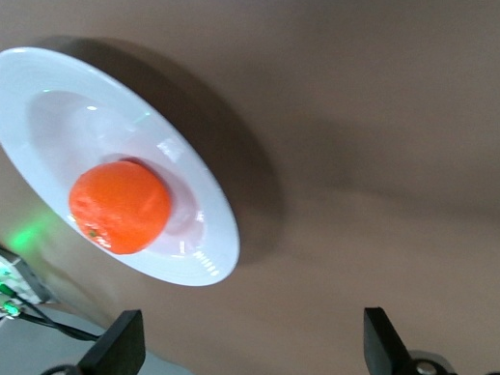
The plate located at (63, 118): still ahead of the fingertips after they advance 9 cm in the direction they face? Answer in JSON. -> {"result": true}
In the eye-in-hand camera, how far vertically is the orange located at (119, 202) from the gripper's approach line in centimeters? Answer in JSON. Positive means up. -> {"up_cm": 3}
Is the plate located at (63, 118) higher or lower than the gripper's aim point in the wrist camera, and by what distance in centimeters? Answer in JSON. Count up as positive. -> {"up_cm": 9}
